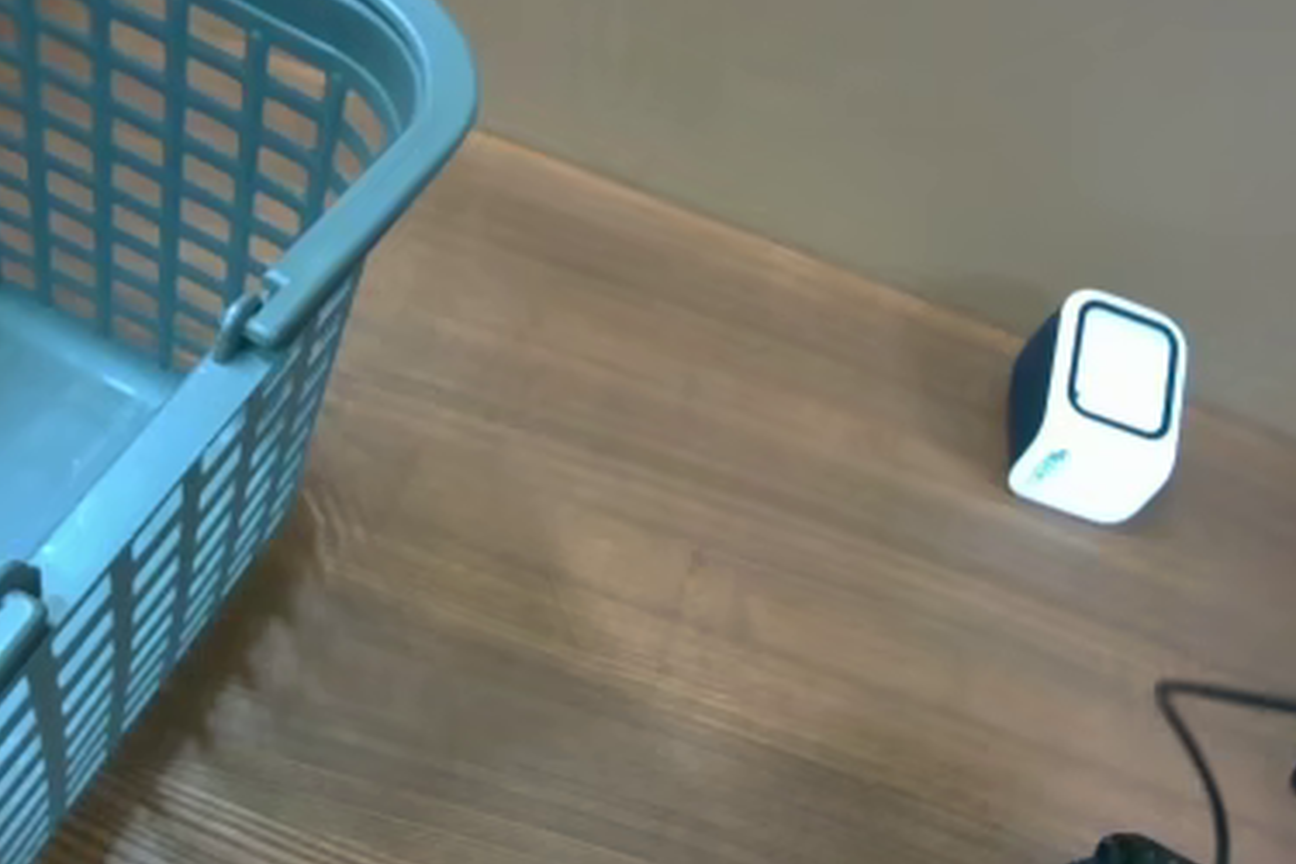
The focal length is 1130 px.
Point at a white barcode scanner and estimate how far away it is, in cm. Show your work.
Location: (1093, 395)
Edge pixels: (1084, 518), (1106, 294)
Apparent size = √((1106 - 1084)² + (518 - 294)²) = 225 px
Physical size ≈ 14.4 cm
Depth = focal length · physical size / apparent size = 1130 · 14.4 / 225 = 72.3 cm
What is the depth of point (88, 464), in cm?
56.6
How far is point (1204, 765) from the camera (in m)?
0.644
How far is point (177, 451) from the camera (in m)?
0.273
